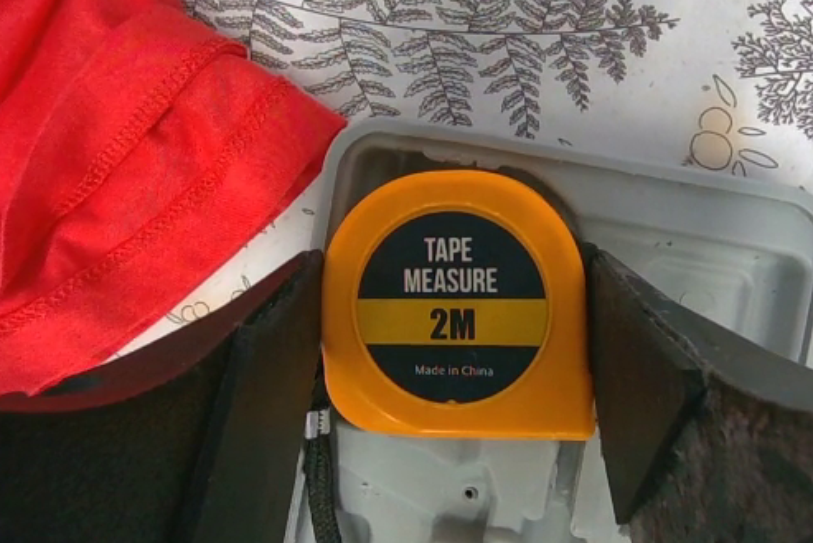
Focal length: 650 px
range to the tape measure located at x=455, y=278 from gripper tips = 14 millimeters
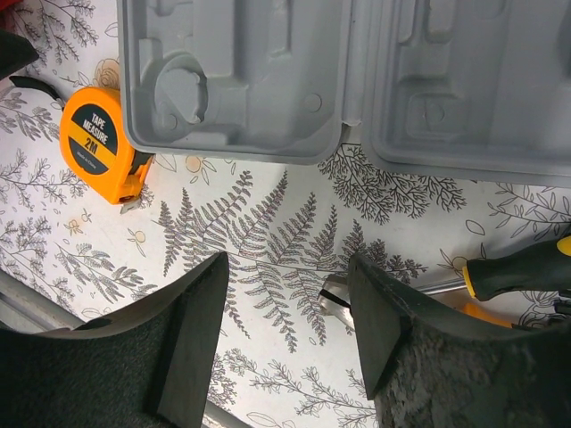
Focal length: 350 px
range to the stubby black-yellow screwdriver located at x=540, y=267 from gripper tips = 97 millimeters
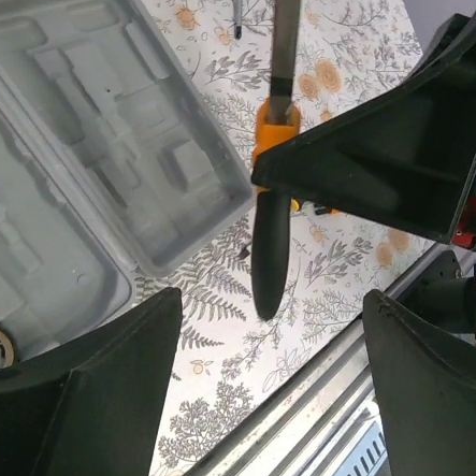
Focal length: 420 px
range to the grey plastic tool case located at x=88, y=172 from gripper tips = 181 millimeters
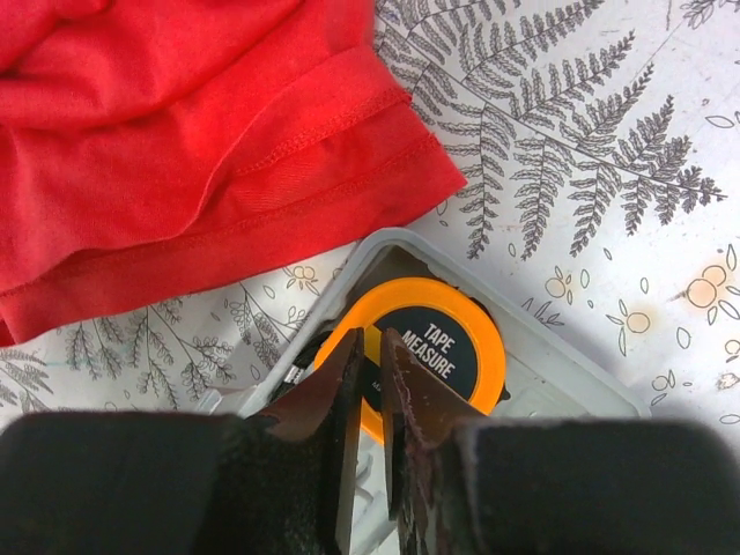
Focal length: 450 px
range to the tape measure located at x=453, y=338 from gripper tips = 27 millimeters
